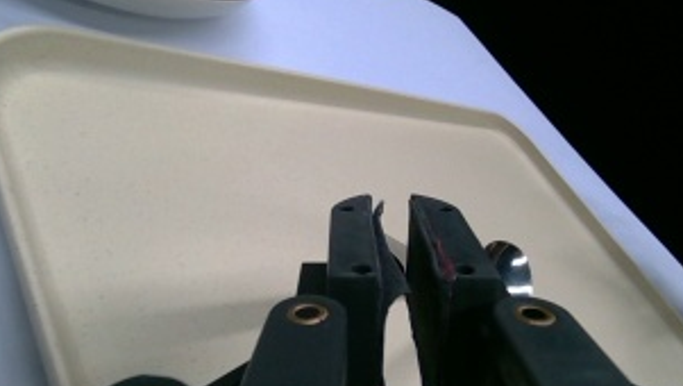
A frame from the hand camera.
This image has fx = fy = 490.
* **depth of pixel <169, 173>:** 16.8 centimetres
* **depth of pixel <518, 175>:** 37.6 centimetres
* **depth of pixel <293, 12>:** 33.1 centimetres
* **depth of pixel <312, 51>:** 30.7 centimetres
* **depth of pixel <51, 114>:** 15.4 centimetres
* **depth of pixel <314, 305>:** 6.8 centimetres
